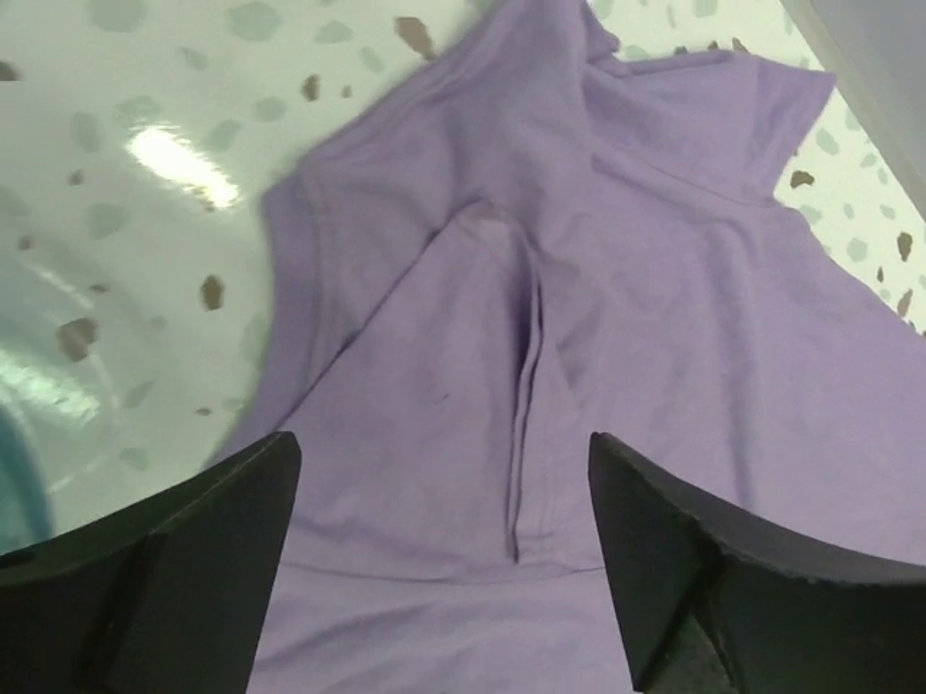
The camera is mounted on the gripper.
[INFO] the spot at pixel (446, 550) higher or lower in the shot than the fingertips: Lower
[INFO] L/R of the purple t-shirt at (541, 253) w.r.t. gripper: Right
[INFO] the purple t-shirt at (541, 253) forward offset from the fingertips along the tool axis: 0.138 metres
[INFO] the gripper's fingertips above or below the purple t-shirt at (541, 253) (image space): Below
